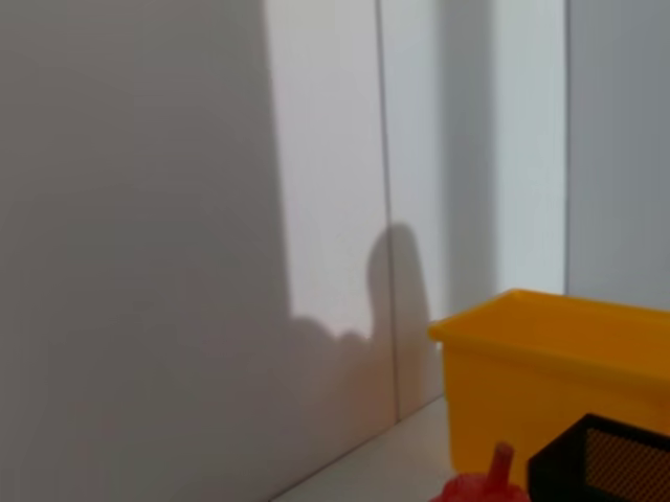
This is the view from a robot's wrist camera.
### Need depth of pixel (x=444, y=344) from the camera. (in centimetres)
I'd estimate 45.7 centimetres.

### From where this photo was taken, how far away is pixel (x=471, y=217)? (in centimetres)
65.2 centimetres.

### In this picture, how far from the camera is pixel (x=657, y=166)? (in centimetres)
I'd say 76.5 centimetres.

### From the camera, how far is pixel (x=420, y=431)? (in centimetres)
About 56.2 centimetres from the camera.

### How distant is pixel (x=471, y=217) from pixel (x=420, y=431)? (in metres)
I'd say 0.224 metres.

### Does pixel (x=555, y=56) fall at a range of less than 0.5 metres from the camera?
No

